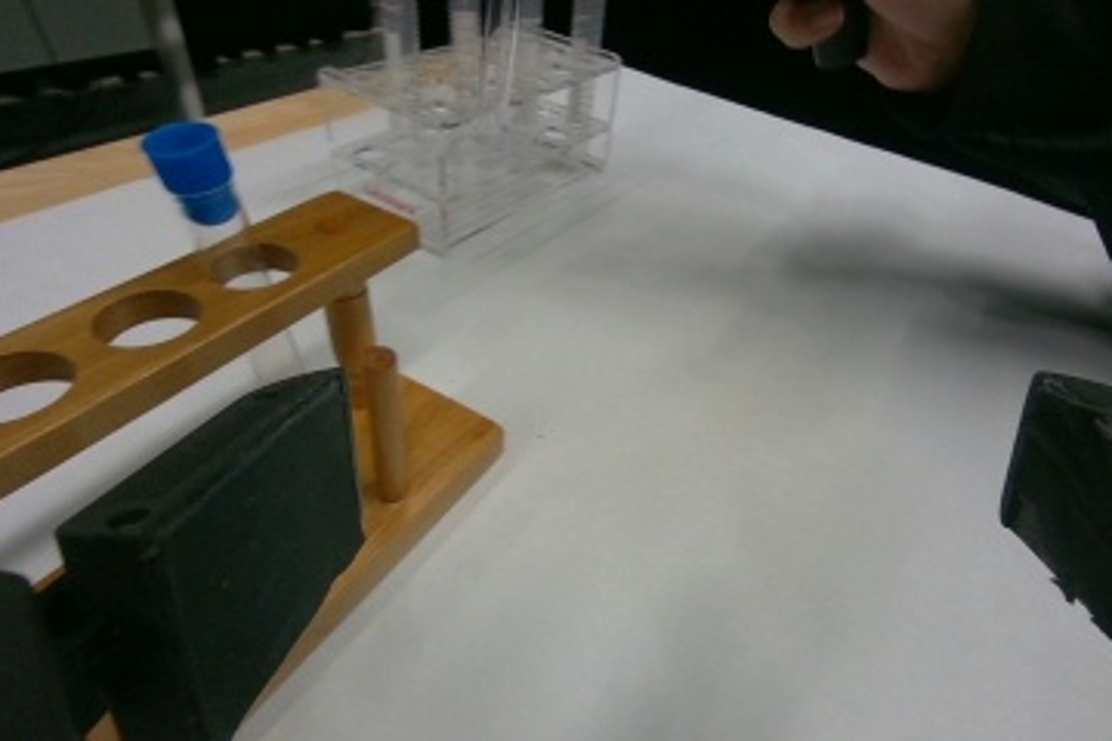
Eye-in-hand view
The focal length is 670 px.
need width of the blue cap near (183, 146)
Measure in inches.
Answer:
~0.6 in
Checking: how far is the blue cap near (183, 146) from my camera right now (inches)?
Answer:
~6.0 in
